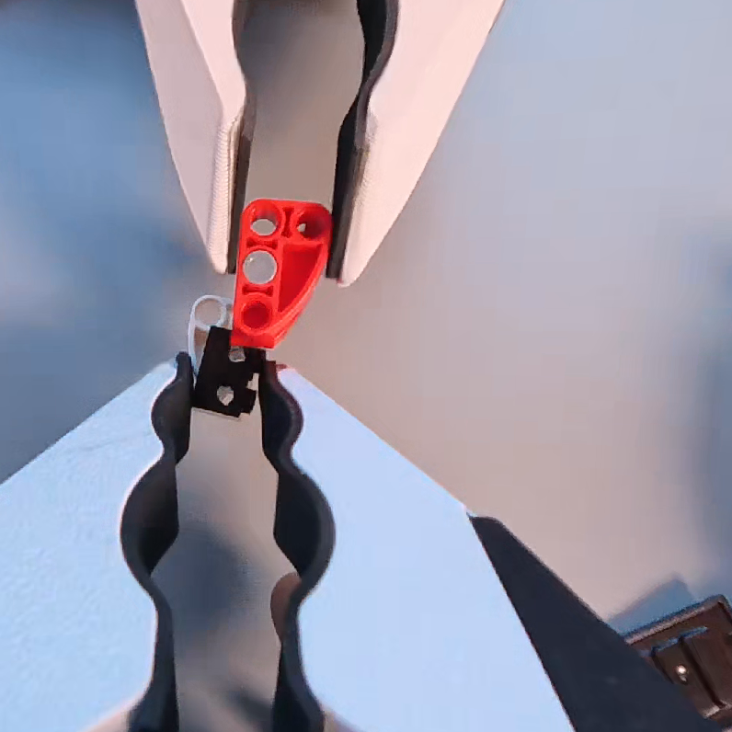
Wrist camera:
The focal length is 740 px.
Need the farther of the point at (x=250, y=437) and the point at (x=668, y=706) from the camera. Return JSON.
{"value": "point at (x=250, y=437)"}

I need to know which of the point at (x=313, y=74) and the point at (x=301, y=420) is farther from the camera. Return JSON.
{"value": "point at (x=313, y=74)"}

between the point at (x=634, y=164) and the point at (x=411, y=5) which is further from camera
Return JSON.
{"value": "point at (x=634, y=164)"}

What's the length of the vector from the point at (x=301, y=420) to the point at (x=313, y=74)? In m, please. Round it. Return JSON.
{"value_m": 0.14}

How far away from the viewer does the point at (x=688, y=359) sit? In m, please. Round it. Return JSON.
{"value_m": 0.20}

